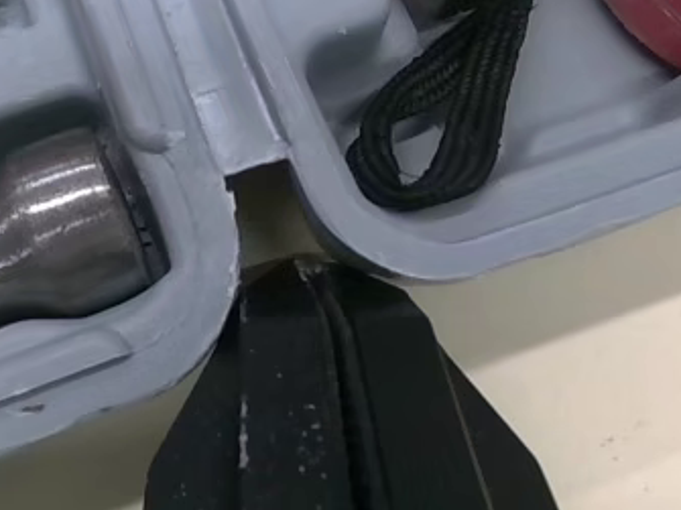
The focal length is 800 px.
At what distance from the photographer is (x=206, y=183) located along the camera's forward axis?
0.267 ft

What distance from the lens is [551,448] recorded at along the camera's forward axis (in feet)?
0.346

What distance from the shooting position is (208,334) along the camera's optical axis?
0.077 meters

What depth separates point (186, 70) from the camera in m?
0.085

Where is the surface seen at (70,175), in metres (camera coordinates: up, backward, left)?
(0.008, -0.079, 0.028)

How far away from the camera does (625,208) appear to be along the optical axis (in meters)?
0.088

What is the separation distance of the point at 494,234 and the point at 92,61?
0.050 metres

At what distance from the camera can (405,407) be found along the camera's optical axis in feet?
0.237

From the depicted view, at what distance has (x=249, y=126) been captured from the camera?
0.085m

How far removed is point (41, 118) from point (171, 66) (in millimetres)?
19

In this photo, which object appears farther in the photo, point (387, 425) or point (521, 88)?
point (521, 88)

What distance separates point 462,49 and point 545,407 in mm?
47

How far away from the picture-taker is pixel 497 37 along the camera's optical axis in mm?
101

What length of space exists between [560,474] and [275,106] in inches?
2.30

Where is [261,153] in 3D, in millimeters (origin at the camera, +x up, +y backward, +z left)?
(11, -84, 9)

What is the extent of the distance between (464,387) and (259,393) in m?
0.022

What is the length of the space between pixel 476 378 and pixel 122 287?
4.9 centimetres

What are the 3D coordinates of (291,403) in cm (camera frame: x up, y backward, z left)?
(-1.3, -7.1, 0.4)

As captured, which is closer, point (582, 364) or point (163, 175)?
point (163, 175)

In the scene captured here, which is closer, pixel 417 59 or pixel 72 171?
pixel 72 171

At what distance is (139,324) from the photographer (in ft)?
0.252
